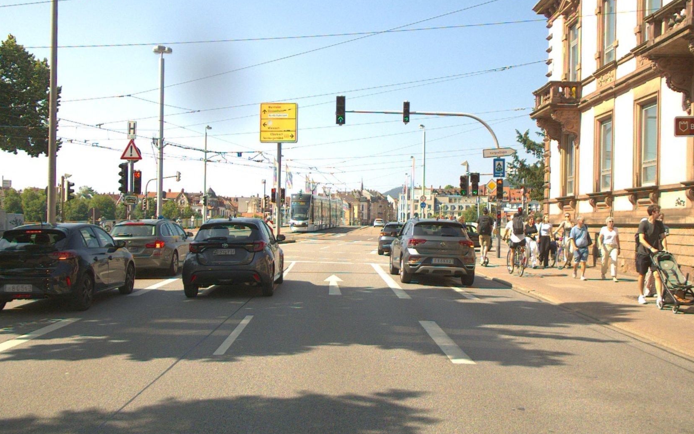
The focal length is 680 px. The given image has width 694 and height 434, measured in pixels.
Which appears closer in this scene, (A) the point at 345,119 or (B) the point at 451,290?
(B) the point at 451,290

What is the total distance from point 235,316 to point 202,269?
211cm

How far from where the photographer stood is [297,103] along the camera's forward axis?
4137cm

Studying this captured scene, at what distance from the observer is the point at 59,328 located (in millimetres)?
9521

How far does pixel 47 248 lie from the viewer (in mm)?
11011

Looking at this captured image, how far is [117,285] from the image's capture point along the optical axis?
1317 centimetres

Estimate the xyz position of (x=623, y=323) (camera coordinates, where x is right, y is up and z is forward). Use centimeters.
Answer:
(432, -159, 1070)

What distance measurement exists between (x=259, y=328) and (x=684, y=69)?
1322cm

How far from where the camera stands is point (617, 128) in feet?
71.0

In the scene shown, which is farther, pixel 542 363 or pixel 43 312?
pixel 43 312

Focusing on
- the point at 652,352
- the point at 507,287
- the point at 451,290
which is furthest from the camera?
the point at 507,287

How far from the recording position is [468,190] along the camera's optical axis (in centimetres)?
2876

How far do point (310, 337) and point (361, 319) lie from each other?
1800 mm

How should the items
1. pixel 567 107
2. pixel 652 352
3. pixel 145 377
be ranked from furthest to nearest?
pixel 567 107 → pixel 652 352 → pixel 145 377

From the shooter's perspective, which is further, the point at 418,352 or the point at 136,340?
the point at 136,340

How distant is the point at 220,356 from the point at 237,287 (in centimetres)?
572

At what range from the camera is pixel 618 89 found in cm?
2146

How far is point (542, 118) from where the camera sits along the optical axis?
87.4 feet

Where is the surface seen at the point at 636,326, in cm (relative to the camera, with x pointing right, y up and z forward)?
(436, -157, 1031)

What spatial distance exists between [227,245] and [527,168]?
24.1 meters

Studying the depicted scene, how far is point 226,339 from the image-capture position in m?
8.55

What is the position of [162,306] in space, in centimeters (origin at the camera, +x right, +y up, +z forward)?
(-319, -149, 1173)

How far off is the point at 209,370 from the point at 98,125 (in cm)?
2336
